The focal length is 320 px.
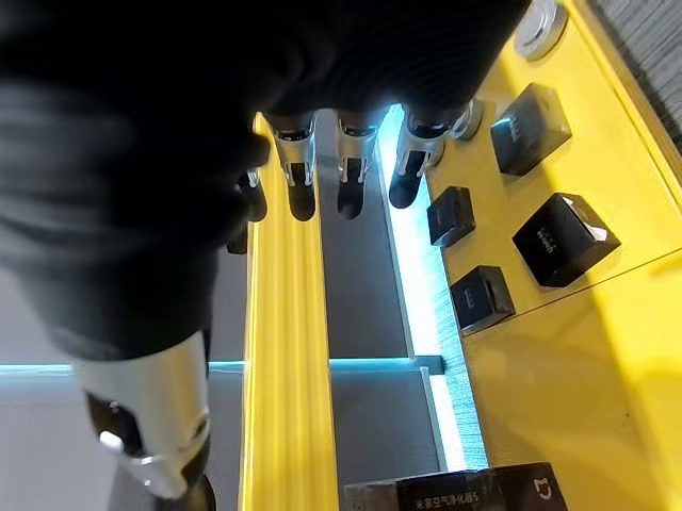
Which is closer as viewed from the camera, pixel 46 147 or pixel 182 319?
pixel 46 147

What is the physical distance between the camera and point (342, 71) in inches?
2.64

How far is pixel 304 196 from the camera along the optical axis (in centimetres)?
15.8

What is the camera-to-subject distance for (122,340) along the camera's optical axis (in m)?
0.07

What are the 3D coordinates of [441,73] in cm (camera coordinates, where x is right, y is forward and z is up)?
(2.4, 7.1, 4.2)

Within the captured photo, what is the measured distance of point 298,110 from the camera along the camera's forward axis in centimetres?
7.7

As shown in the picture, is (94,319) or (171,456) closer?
(94,319)

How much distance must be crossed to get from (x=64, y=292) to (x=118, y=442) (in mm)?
50

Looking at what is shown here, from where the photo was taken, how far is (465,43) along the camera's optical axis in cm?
6.6

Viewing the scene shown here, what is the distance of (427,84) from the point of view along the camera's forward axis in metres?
0.07

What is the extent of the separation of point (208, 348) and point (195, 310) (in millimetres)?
20

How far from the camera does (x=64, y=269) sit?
59 millimetres

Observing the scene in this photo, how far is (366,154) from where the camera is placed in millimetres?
147

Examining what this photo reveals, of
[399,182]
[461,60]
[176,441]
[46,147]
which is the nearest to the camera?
[46,147]

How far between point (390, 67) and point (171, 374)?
8.7 centimetres

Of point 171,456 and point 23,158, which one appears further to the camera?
point 171,456

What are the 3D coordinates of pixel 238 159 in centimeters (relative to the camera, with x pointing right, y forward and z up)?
(-1.8, 6.1, 2.0)

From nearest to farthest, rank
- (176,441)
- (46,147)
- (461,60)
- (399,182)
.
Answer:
(46,147) < (461,60) < (176,441) < (399,182)

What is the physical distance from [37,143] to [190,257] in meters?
0.03

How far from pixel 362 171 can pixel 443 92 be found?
8.4 centimetres

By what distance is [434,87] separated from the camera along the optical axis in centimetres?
7.4

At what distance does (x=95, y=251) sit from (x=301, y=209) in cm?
11.5

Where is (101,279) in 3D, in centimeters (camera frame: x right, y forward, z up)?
(-4.4, 6.1, -0.3)
